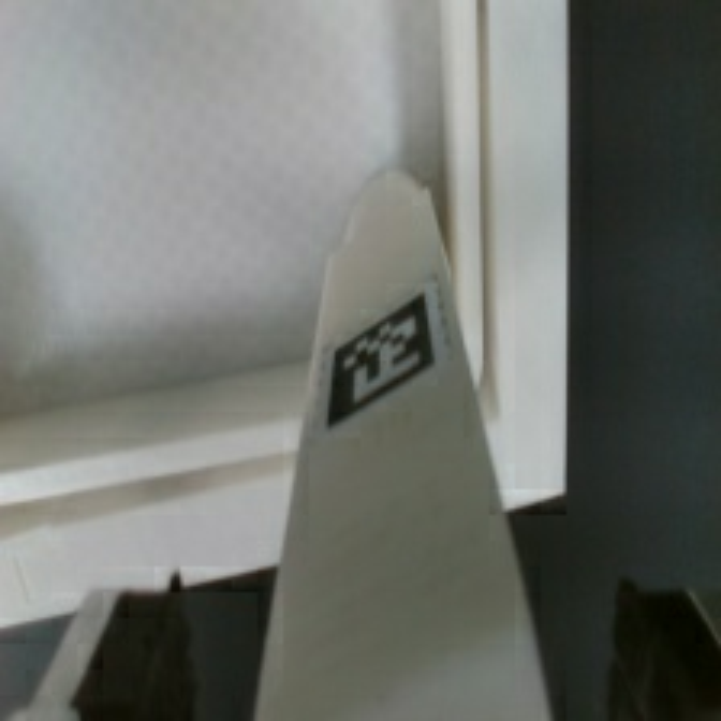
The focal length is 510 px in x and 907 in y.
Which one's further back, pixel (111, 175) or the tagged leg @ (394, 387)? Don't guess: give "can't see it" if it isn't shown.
pixel (111, 175)
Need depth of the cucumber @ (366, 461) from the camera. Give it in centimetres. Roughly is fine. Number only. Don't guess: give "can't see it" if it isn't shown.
can't see it
